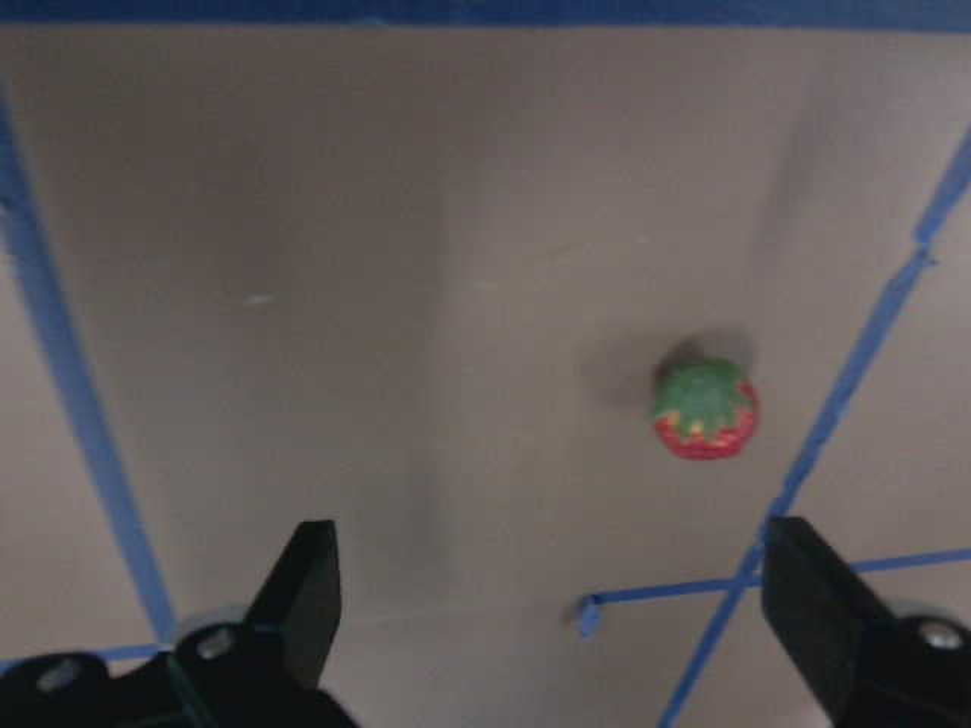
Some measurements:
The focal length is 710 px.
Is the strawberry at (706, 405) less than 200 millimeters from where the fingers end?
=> yes
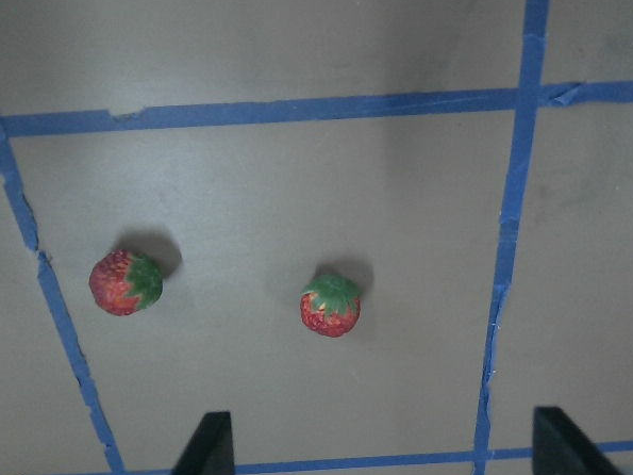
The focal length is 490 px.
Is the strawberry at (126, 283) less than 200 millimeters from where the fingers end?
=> yes
